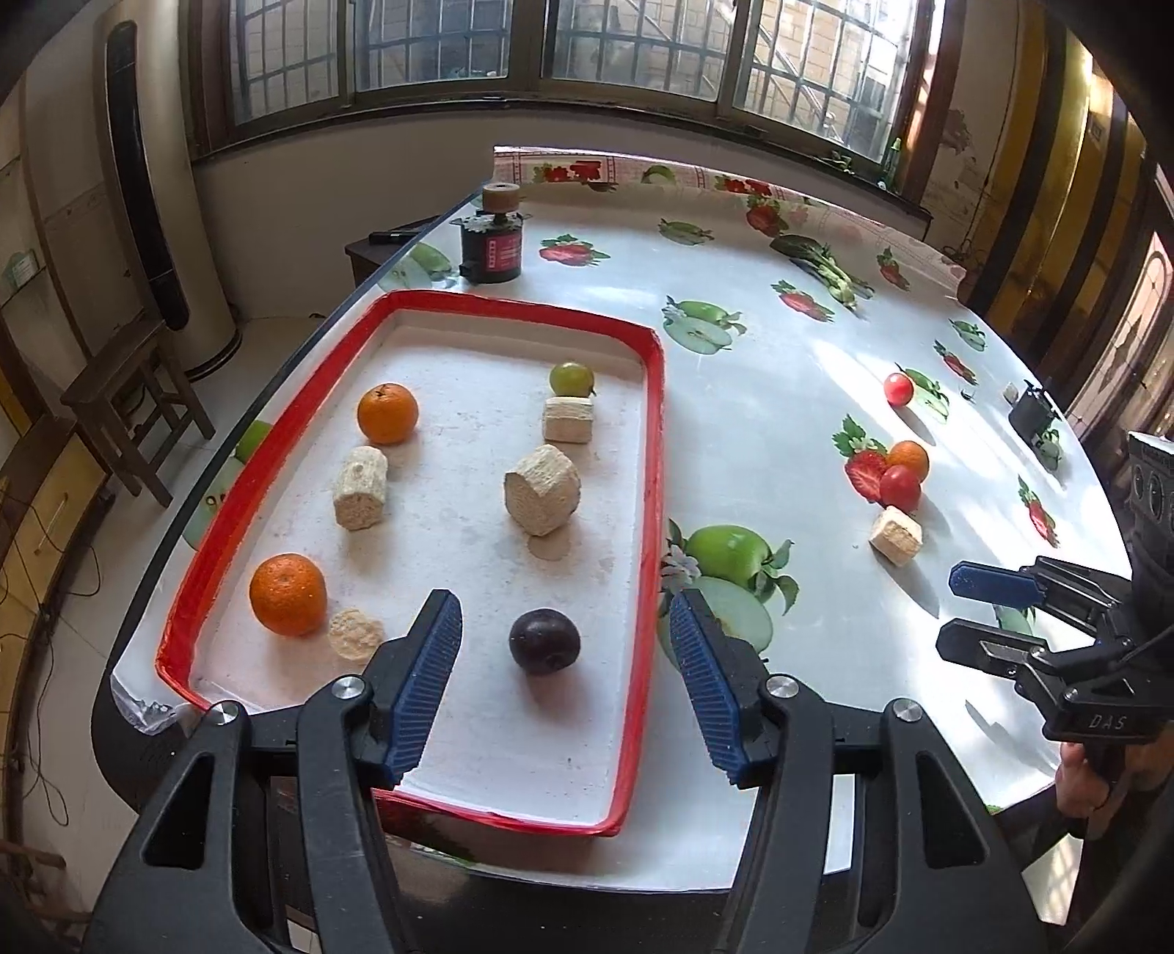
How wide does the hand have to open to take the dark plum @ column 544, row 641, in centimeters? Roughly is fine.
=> 3
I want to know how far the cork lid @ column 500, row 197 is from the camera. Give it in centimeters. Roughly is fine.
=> 33
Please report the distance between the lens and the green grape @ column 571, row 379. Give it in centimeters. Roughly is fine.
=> 27
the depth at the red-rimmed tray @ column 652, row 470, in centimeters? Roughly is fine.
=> 23
